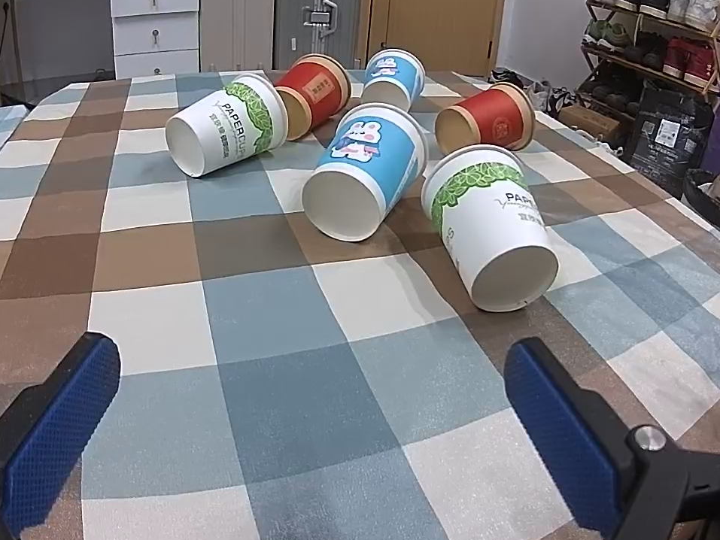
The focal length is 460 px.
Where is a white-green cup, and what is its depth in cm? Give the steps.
Pixel: (241, 119)
Edges: (167, 145), (282, 101)
Span in the image = sqrt((282 - 167)^2 + (145 - 101)^2) = 123 px
Actual span: about 10.5 cm
Distance from the camera = focal length * actual span / span in the image = 460 * 10.5 / 123 = 39.3 cm
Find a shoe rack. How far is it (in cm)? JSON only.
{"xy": [609, 14], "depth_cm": 180.7}
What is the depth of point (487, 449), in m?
0.175
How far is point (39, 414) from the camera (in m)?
0.072
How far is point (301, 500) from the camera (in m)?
0.155
